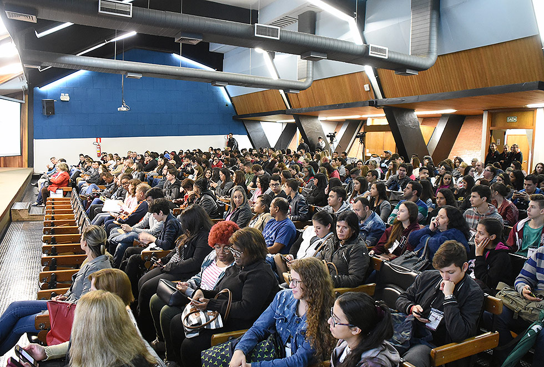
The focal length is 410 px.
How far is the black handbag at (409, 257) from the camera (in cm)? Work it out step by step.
Edges: (388, 264), (431, 237)
True size ≈ 41.8 cm
Apparent size = sqrt((431 - 388)^2 + (264 - 237)^2) = 51 px
Depth = focal length * true size / apparent size = 410 * 41.8 / 51 = 336.0 cm
